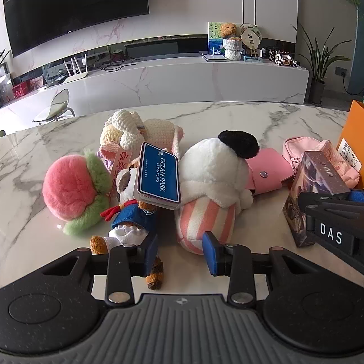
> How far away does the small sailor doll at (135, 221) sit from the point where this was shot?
From the viewpoint of this photo, the small sailor doll at (135, 221) is 7 inches away.
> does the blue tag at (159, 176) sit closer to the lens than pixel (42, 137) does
Yep
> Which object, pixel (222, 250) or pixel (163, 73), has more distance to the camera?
When pixel (222, 250) and pixel (163, 73) are compared by camera distance, the farther is pixel (163, 73).
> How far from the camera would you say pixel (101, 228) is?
In this image, the depth of pixel (101, 228) is roughly 9 inches.
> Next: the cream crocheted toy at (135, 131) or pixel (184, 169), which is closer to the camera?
Depth-wise, of the cream crocheted toy at (135, 131) and pixel (184, 169), the nearer is pixel (184, 169).
